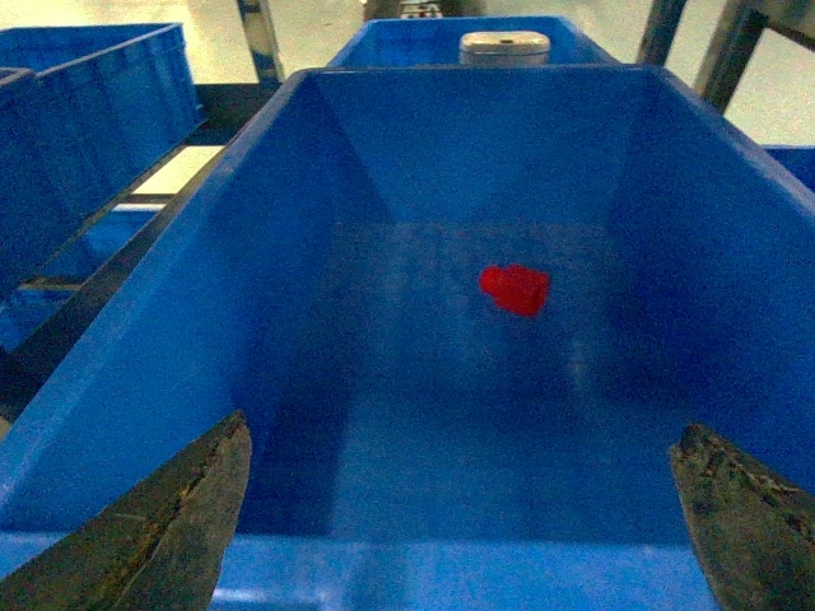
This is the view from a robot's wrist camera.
<question>sideways move needed to align with the red block? (Unit: cm) Count right as positive.</question>
<answer>7.3</answer>
<question>How far is the red block beyond where the jaws currently end, along the gripper axis? (Unit: cm)</question>
<answer>33.1</answer>
